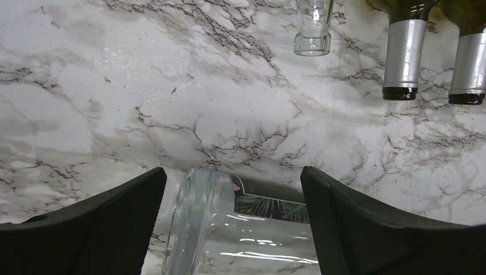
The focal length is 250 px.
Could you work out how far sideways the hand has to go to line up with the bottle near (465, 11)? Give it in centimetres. 22 cm right.
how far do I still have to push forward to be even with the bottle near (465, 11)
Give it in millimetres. 166 mm.
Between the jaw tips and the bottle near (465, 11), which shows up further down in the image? The jaw tips.
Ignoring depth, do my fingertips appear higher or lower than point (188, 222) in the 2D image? Higher.
